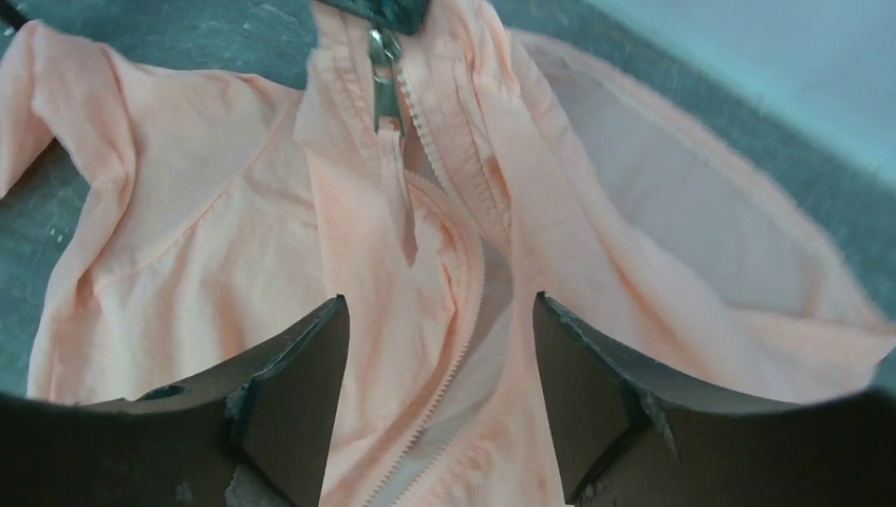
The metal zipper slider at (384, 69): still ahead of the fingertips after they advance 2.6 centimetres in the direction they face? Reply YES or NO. YES
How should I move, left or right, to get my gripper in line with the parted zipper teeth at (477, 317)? Right
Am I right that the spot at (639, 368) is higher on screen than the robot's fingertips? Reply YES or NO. NO
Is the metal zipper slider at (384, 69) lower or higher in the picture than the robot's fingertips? Higher
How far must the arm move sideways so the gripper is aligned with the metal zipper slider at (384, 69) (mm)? 17 millimetres left
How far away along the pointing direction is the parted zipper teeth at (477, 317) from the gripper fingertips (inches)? Roughly 2.9 inches
